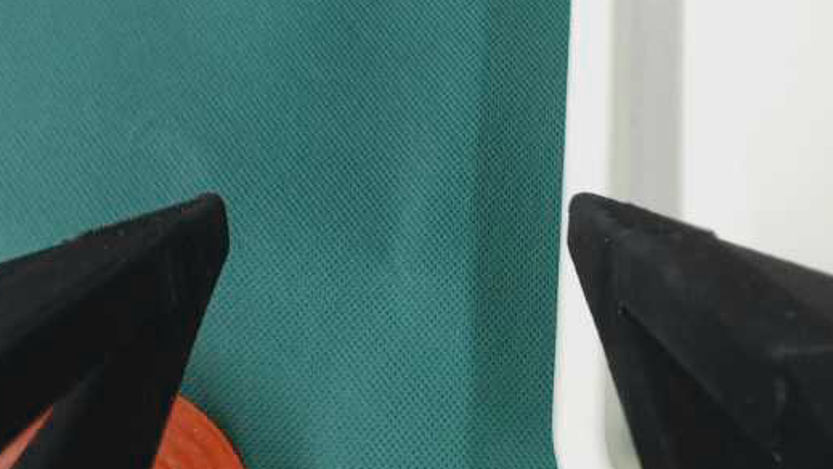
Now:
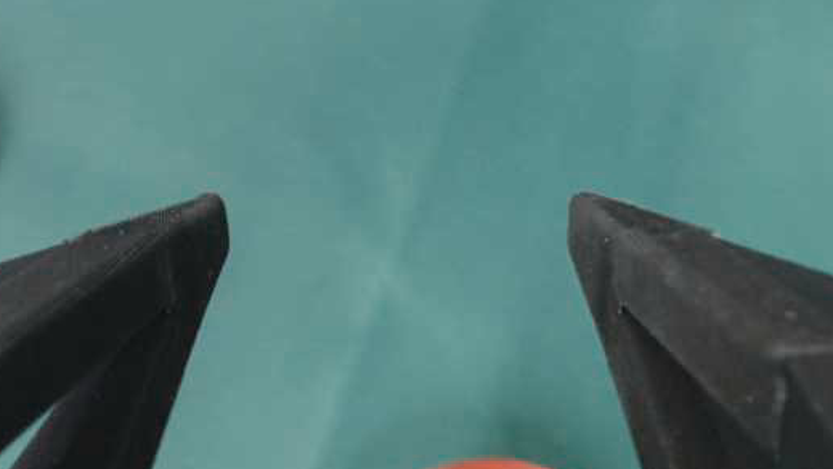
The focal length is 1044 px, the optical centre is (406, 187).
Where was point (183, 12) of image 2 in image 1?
out of view
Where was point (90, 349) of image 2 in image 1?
on the gripper
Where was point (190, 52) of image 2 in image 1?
out of view
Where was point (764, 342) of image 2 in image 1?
on the gripper
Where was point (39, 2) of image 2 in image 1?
out of view
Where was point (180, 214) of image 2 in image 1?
on the gripper
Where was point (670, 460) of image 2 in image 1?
on the gripper
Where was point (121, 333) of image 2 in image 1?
on the gripper
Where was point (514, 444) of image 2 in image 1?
hidden
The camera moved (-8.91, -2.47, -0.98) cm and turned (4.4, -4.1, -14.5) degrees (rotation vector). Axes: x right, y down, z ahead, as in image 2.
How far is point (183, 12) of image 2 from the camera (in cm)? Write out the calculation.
Same point in image 1: out of view, so can't triangulate
Depth by eye ≈ 27.4 cm
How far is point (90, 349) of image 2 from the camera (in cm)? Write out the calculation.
Same point in image 1: it moves with the camera, so can't triangulate
Depth by eye ≈ 10.8 cm
